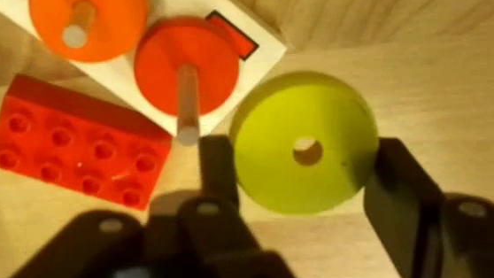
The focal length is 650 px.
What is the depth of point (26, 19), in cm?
22.9
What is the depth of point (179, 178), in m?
0.272
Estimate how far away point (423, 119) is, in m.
0.258
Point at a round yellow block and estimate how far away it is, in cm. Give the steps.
Position in the image: (302, 111)
Endpoints: (294, 74), (317, 212)
Size in the image = √((317 − 294)² + (212 − 74)²) = 140 px
True size ≈ 3.6 cm
Distance from the camera = focal length × true size ÷ size in the image = 650 × 3.6 ÷ 140 = 16.7 cm
